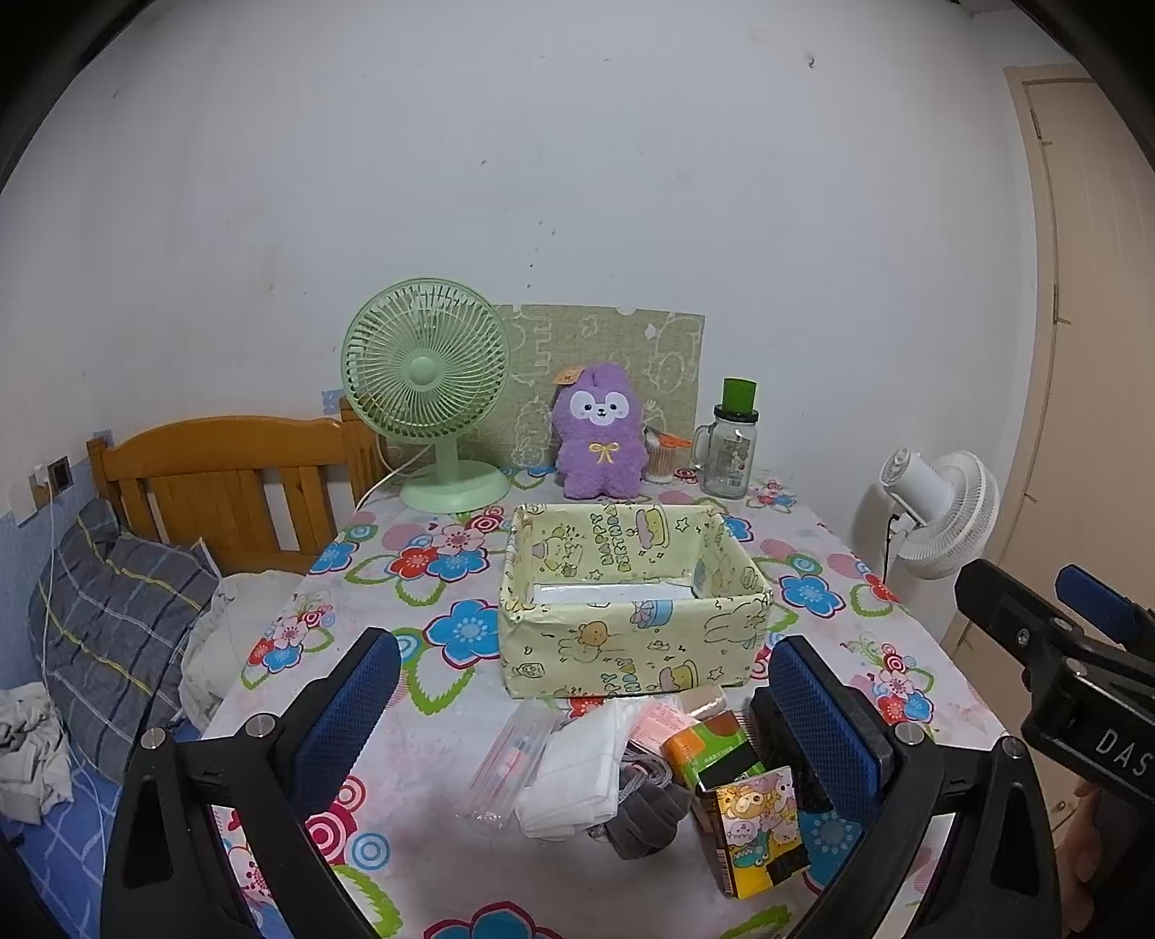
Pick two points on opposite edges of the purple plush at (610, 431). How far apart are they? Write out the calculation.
Real size ≈ 14.0 cm
Endpoints: (554, 437), (643, 428)
Size in the image = sqrt((643 - 554)^2 + (437 - 428)^2) = 89 px
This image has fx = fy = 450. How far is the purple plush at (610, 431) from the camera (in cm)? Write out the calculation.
Distance = focal length * real size / size in the image = 450 * 14.0 / 89 = 70.8 cm
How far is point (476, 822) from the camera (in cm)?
22.4
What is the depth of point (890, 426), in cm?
81.2
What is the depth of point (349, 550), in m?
0.511
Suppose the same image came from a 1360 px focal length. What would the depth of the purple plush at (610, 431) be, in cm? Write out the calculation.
Distance = focal length * real size / size in the image = 1360 * 14.0 / 89 = 213.9 cm
